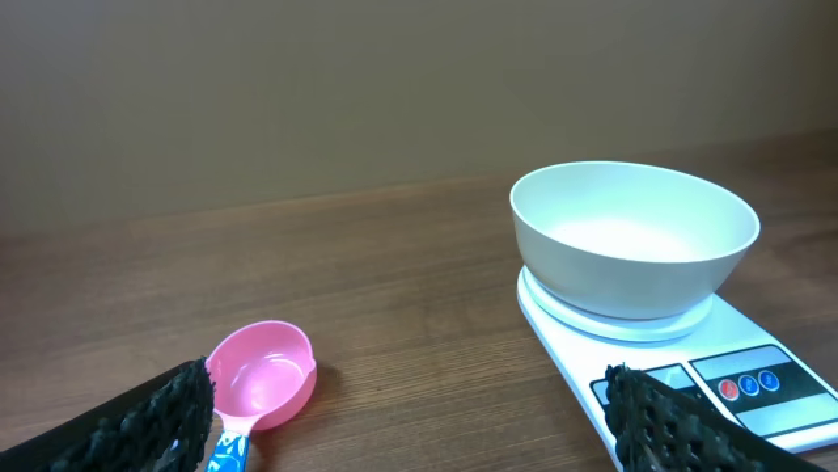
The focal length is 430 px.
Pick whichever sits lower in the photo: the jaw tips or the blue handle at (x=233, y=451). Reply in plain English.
In the photo, the blue handle at (x=233, y=451) appears lower than the jaw tips.
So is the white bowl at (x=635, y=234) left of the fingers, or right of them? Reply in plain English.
The answer is right.
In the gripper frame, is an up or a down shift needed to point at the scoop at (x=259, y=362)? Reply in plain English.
In the gripper's own frame, pointing straight at the scoop at (x=259, y=362) requires the gripper to move down.
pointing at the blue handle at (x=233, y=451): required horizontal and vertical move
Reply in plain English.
Adjust 10.6cm to the left and 14.5cm down.
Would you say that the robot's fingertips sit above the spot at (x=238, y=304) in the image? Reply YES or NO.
NO.
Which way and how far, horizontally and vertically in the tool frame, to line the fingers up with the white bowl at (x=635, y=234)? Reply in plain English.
Aligning the claw with the white bowl at (x=635, y=234) in the tool frame takes 19.2cm to the right and 9.1cm down.
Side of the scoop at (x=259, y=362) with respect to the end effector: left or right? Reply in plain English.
Left, no doubt.
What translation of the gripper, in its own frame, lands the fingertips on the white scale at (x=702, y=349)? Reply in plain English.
Go 19.6cm to the right, 12.6cm down and 15.7cm forward.
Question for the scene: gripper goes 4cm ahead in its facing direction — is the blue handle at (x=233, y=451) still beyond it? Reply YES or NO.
YES
